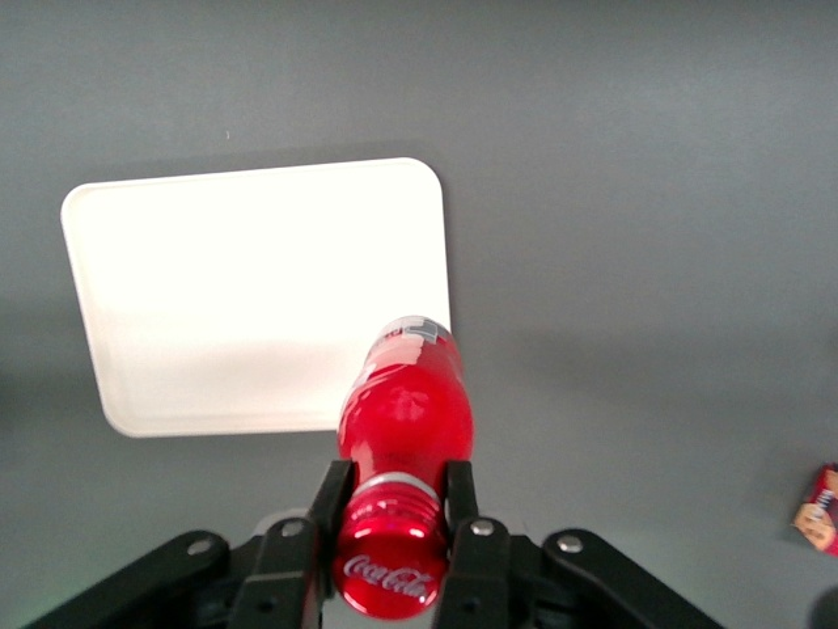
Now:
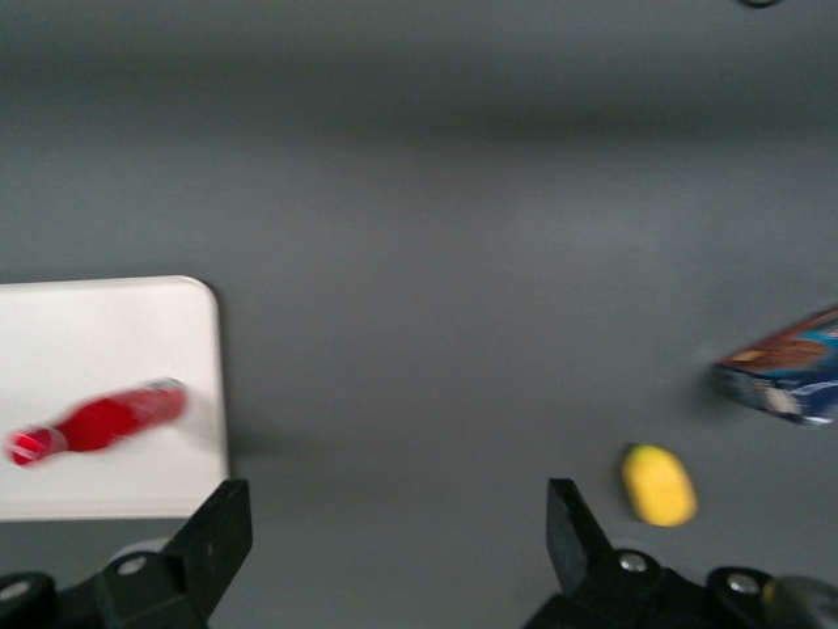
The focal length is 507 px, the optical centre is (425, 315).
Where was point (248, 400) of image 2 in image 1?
[475, 296]
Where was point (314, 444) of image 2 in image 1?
[550, 342]
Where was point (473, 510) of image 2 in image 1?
[719, 404]
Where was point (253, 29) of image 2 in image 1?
out of view
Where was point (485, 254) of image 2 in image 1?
[761, 119]
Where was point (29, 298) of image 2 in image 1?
[212, 186]
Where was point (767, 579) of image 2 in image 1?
on the gripper
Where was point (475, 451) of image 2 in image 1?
[728, 343]
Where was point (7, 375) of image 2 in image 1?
[194, 277]
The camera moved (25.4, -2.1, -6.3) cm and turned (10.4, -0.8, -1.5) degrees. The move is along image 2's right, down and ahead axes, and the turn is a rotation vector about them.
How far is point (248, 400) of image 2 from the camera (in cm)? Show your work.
In image 1: (475, 296)
Lens distortion: small
Without the rotation = (475, 296) rotated by (-10.4, 0.8, 1.5) degrees = (482, 390)
Disparity in x = 482 - 248 = 234 px
Pixels from centre = 482 - 425 = 57 px
Depth = (focal length · move right - pixels from centre · move ahead) / disparity = (507 · 25.4 - 57 · (-6.3)) / 234 = (12877.8 - (-359.1)) / 234 = 13236.9 / 234 = 56.6 cm
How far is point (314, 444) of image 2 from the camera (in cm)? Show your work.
In image 1: (550, 342)
Lens distortion: small
Without the rotation = (550, 342) rotated by (-10.4, 0.8, 1.5) degrees = (559, 440)
Disparity in x = 559 - 314 = 245 px
Pixels from centre = 559 - 425 = 134 px
Depth = (focal length · move right - pixels from centre · move ahead) / disparity = (507 · 25.4 - 134 · (-6.3)) / 245 = (12877.8 - (-844.2)) / 245 = 13722 / 245 = 56.0 cm
